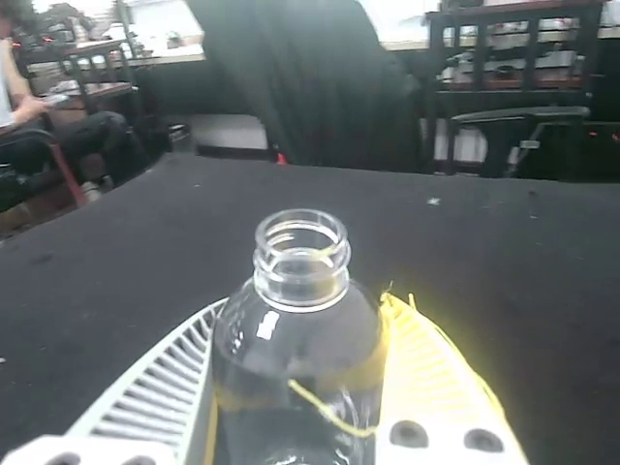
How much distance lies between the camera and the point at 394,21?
1464 millimetres

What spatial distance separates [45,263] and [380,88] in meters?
0.645

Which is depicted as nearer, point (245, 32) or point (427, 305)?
point (427, 305)

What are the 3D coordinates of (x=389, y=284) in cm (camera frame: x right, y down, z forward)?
(6.0, 3.8, 29.2)

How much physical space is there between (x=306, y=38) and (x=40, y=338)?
59.4cm

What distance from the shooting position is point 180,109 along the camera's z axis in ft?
7.070

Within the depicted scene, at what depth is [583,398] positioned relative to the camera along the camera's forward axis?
0.209 meters

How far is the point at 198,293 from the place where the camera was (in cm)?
30.5

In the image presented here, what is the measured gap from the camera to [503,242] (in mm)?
328

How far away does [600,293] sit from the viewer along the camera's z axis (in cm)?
27.1

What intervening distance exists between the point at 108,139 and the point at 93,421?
72.48 inches

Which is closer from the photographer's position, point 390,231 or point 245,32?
point 390,231

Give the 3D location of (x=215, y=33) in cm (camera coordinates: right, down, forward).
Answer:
(-12.0, -27.6, 62.6)

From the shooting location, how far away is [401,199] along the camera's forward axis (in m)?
0.387

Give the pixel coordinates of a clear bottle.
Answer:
(301,290)

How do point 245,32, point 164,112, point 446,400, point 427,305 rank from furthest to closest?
point 164,112 → point 245,32 → point 427,305 → point 446,400

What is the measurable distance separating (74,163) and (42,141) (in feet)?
0.452

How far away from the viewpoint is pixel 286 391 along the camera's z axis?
3.66 inches
